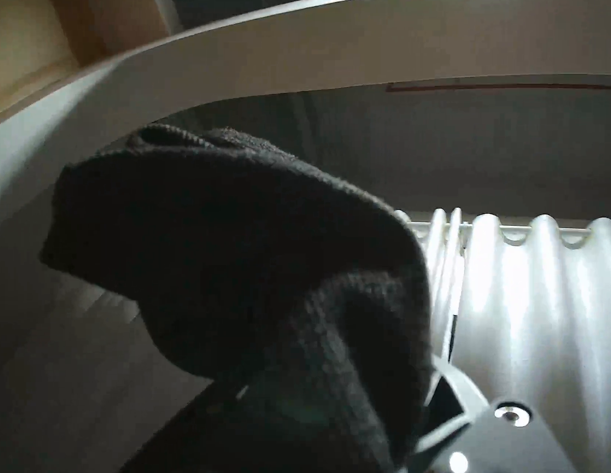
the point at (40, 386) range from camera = 4.6 ft
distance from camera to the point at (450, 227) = 4.7 ft
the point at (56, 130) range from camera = 3.2 ft
